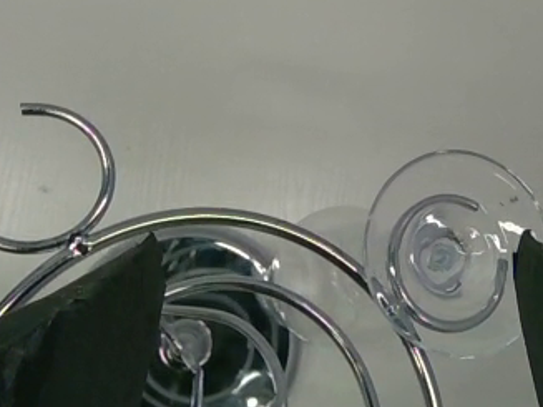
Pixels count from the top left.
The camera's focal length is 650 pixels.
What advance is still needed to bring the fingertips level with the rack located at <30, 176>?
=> 18.0 centimetres
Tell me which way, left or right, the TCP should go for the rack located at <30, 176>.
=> left
